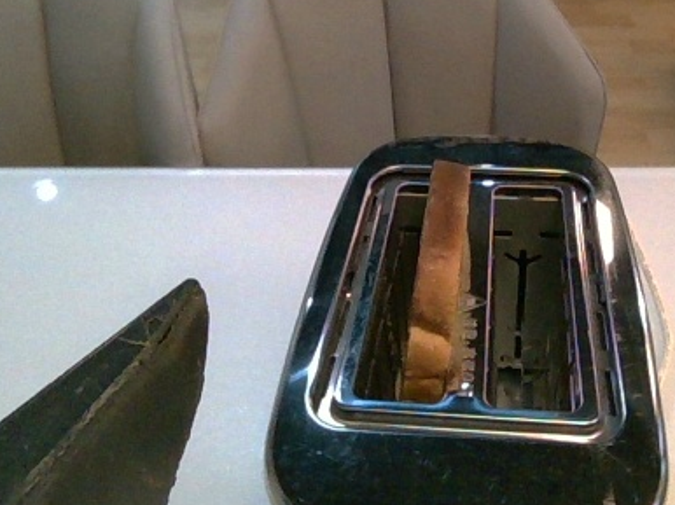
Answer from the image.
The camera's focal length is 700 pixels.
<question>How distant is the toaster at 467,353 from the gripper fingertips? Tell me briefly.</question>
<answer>Around 20.2 cm, I'd say.</answer>
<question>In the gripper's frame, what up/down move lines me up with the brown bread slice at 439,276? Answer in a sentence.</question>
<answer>Move 12.0 cm down.</answer>
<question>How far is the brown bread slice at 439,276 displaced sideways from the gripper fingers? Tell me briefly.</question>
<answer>Estimate: 0.7 cm left.</answer>
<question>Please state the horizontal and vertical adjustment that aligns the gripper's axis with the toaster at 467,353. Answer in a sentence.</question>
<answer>It's 0.5 cm right and 15.0 cm down in the gripper's frame.</answer>
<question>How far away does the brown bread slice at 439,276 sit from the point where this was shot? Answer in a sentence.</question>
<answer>It's roughly 28.9 cm from the lens.</answer>
